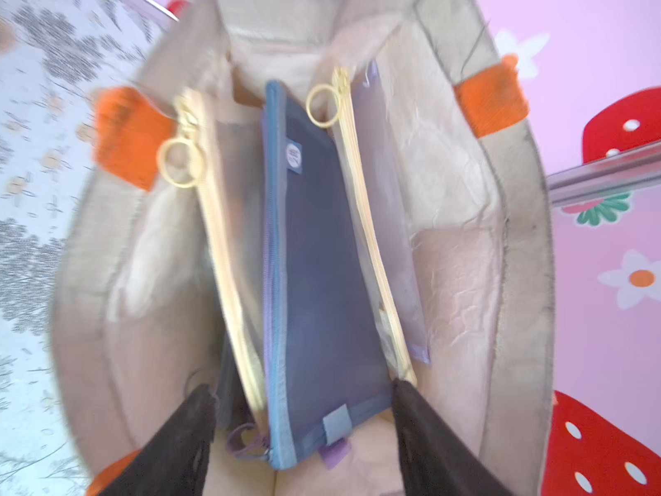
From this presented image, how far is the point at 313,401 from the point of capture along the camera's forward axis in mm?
178

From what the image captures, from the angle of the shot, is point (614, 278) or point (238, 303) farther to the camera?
point (614, 278)

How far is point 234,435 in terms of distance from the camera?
0.594ft

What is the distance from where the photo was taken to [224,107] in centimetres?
15.4

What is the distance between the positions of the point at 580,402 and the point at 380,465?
28.6cm

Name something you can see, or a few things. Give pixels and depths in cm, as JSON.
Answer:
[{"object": "canvas bag", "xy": [446, 257], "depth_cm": 25.1}]

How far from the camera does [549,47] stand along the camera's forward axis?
0.948ft

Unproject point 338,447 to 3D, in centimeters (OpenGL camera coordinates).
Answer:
(0.4, -12.4, -18.9)

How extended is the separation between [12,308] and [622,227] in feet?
2.14

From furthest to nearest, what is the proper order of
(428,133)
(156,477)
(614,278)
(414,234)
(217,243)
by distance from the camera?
(614,278) > (414,234) > (428,133) > (217,243) > (156,477)

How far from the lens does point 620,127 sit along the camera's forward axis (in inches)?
13.57

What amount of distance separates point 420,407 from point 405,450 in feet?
0.06

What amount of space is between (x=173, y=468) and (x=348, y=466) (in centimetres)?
14.8

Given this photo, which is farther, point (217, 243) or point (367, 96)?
point (367, 96)

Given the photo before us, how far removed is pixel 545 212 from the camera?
0.20 metres

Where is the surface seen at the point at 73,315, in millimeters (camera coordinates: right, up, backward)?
(-126, -31, -123)

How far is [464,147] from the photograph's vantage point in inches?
8.85

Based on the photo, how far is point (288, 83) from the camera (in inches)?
7.43
